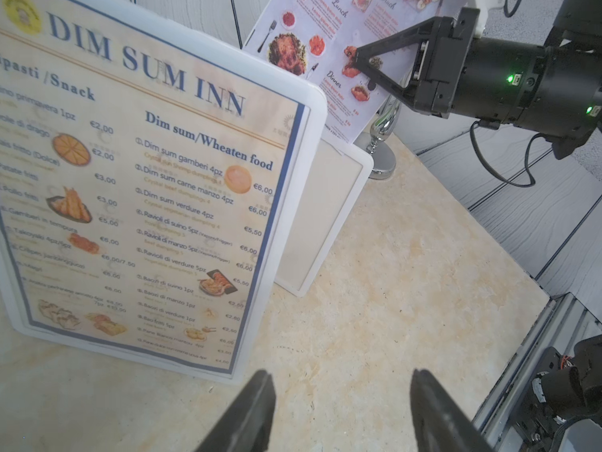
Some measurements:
the DIM SUM INN menu at (135, 145) lateral position vs fingertips: Left 13 cm
approach-axis distance from fingertips to the DIM SUM INN menu at (135, 145): 12 cm
Wrist-cam up/down from the gripper's centerline toward the DIM SUM INN menu at (135, 145): Up
